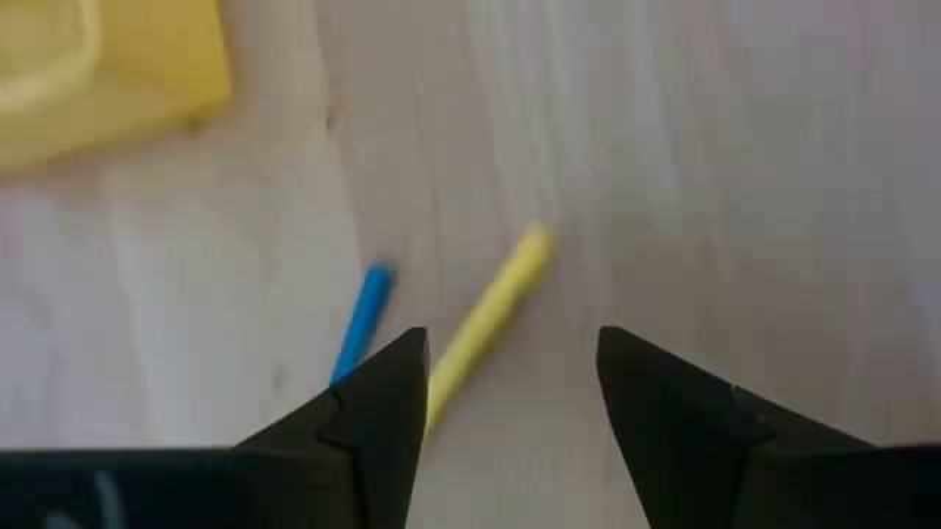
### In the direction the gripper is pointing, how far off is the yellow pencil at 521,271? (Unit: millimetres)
The yellow pencil at 521,271 is 32 millimetres ahead.

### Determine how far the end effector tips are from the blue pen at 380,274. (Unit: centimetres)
It measures 5.8 centimetres.

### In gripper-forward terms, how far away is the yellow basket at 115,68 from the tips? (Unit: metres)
The yellow basket at 115,68 is 0.029 metres ahead.

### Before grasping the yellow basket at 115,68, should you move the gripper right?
no

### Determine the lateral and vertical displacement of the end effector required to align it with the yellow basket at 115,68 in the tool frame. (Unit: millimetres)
You'd move 99 millimetres left and 62 millimetres up.

